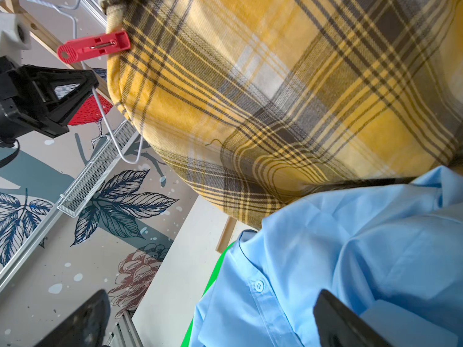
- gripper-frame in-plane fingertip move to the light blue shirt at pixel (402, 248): Right: 151 millimeters; down: 29 millimeters.
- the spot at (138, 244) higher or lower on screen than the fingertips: Higher.
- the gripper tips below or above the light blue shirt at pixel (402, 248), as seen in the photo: Below.
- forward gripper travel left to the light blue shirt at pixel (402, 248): 62 millimeters.
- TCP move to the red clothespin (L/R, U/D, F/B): Left: 101 millimeters; up: 104 millimeters; forward: 130 millimeters.
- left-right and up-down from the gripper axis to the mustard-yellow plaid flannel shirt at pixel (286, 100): Right: 71 millimeters; up: 65 millimeters.
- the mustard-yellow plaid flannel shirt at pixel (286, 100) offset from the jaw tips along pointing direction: 147 millimeters.
